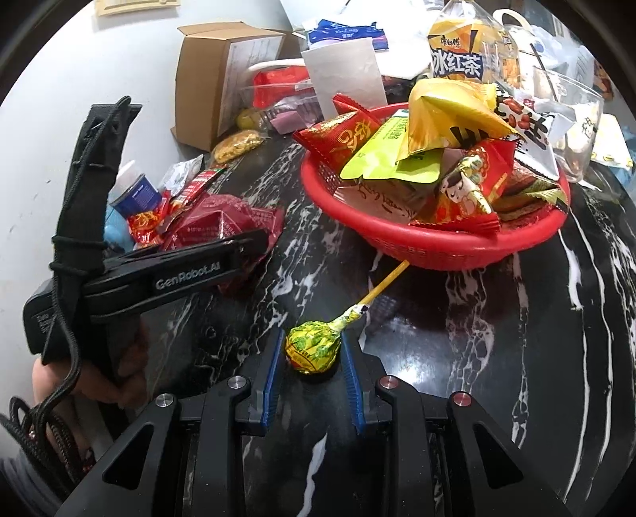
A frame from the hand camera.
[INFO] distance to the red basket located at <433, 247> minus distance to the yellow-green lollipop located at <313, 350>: -1.0 inches
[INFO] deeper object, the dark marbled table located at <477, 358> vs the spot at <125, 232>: the spot at <125, 232>
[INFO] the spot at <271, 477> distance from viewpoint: 3.8 inches
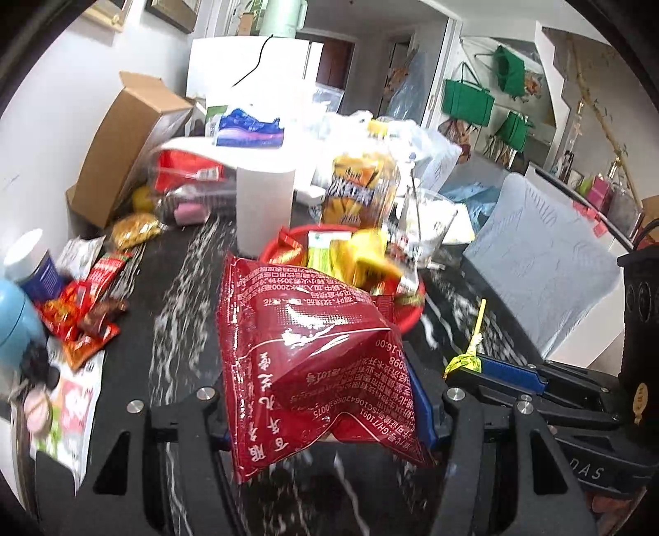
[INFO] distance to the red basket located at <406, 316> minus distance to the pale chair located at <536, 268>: -10.0 inches
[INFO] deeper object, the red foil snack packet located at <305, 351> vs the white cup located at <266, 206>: the white cup
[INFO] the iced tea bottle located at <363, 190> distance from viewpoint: 13.1 inches
